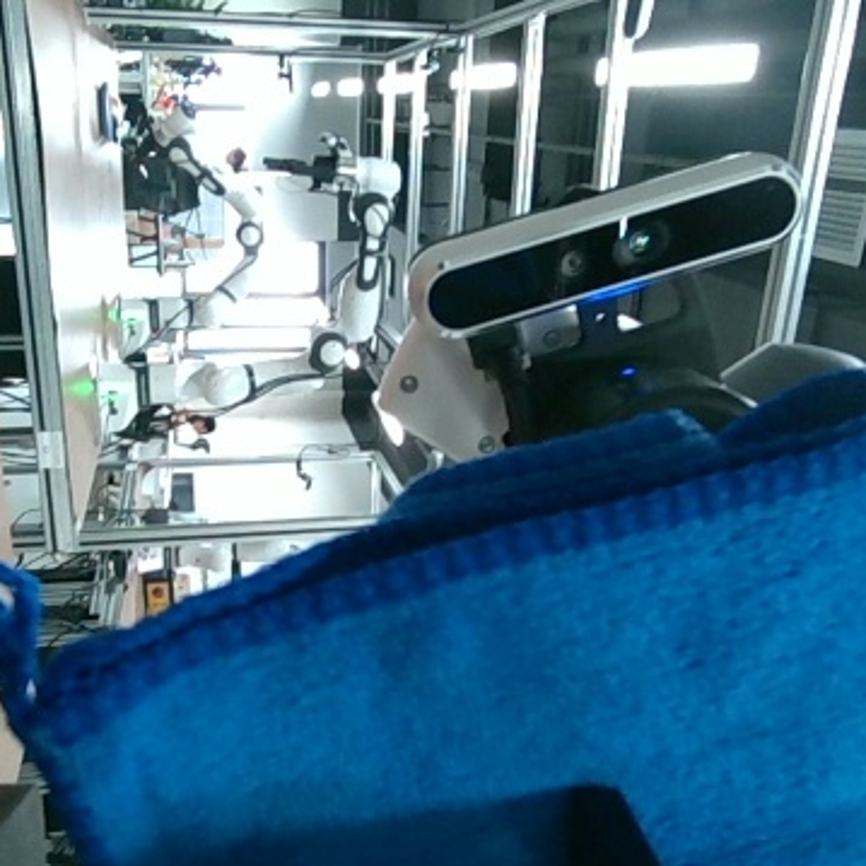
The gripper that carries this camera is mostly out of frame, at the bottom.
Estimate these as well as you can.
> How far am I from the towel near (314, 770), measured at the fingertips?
roughly 3.8 cm
